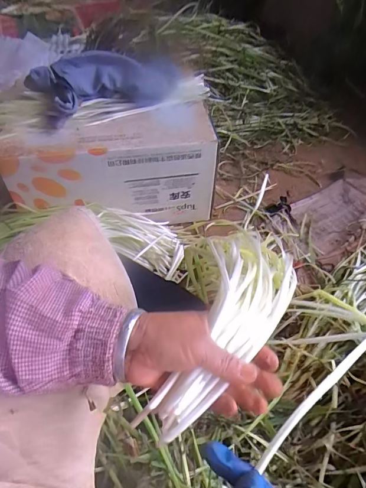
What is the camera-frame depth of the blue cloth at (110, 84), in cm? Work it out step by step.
Edges: (44, 98), (174, 66)
True size across the view: about 28.5 cm
Size in the image = sqrt((174 - 44)^2 + (98 - 66)^2) = 134 px
Focal length: about 340 px
Depth = focal length * true size / size in the image = 340 * 28.5 / 134 = 72.3 cm
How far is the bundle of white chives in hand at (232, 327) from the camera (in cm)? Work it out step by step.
Edges: (253, 231), (163, 442)
True size across the view: about 21.0 cm
Size in the image = sqrt((253 - 163)^2 + (442 - 231)^2) = 229 px
Depth = focal length * true size / size in the image = 340 * 21.0 / 229 = 31.2 cm
